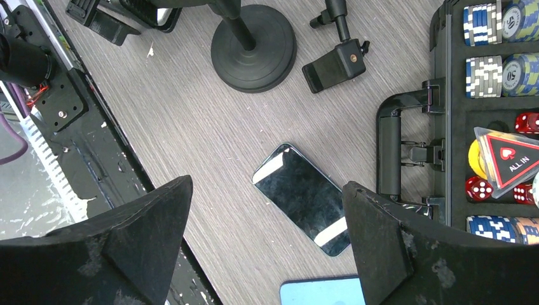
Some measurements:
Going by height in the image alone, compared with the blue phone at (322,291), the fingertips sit higher.
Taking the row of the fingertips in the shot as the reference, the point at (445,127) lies above it.
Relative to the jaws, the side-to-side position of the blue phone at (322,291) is 3 in to the right.
